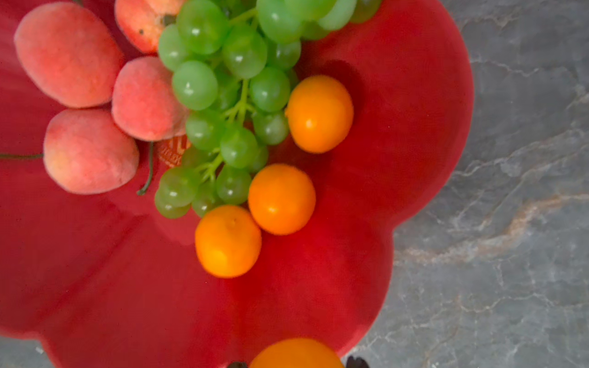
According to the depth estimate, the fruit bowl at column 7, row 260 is 0.15 meters from the camera.
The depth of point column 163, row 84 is 0.14 meters.
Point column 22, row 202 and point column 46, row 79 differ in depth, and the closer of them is point column 46, row 79.
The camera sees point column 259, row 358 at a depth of 0.09 meters.
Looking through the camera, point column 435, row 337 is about 0.17 meters away.
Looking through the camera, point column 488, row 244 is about 0.16 meters away.
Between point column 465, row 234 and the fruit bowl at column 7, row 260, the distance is 0.24 meters.
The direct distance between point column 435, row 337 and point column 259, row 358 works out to 0.12 meters.
